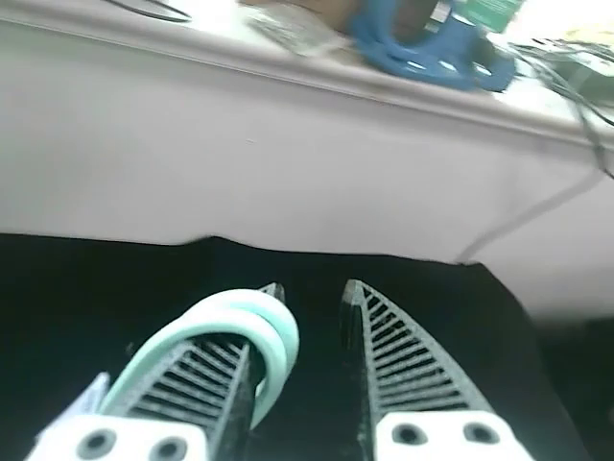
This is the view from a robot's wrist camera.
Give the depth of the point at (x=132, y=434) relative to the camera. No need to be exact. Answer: Measured from the camera, the point at (x=132, y=434) is 7 centimetres away.
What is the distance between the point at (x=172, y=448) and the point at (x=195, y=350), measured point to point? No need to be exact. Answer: The real-world distance between the point at (x=172, y=448) and the point at (x=195, y=350) is approximately 3 centimetres.
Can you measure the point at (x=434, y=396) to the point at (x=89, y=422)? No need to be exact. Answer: Straight-line distance, the point at (x=434, y=396) to the point at (x=89, y=422): 7 centimetres.
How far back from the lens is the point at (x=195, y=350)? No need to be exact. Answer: The point at (x=195, y=350) has a depth from the camera of 10 centimetres.
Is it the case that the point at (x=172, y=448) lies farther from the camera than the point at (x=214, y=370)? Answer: no
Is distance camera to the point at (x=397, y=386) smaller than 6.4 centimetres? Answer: no
